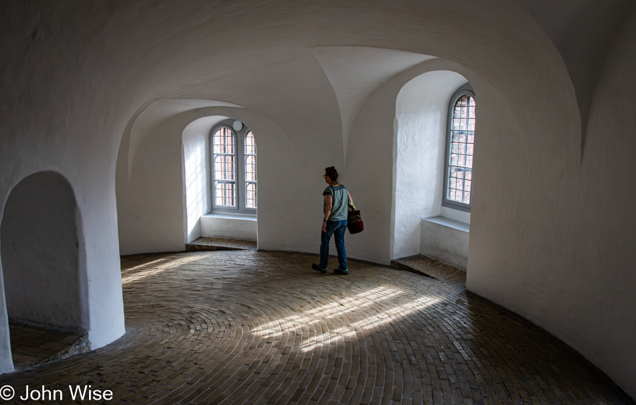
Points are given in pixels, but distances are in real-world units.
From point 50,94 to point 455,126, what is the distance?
280 inches

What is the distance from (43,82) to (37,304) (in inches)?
100

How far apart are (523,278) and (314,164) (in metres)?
5.05

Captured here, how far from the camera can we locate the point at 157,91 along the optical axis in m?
6.35

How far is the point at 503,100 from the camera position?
6281mm

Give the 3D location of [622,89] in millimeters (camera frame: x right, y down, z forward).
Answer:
(2808, -1044, 4348)

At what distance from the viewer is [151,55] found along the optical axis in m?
4.79

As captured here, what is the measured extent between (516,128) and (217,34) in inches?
154

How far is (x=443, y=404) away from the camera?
4.03 meters

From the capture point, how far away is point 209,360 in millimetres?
4742

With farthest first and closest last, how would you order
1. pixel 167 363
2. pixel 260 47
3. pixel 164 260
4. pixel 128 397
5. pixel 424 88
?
1. pixel 164 260
2. pixel 424 88
3. pixel 260 47
4. pixel 167 363
5. pixel 128 397

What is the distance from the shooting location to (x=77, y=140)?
4457mm

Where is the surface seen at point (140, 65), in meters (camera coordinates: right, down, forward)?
(-1.82, -1.40, 4.82)

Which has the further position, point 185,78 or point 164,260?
point 164,260

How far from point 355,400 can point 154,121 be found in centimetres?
855

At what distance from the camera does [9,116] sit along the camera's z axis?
3449 mm

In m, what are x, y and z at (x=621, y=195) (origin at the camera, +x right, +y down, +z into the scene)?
(2.85, -0.06, 4.42)

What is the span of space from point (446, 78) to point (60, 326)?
22.7ft

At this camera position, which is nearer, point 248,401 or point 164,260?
point 248,401

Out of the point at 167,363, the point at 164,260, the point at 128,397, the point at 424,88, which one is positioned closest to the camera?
the point at 128,397

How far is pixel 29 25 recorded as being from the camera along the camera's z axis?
324cm

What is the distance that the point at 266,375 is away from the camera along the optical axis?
4.48 meters

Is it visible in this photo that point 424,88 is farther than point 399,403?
Yes
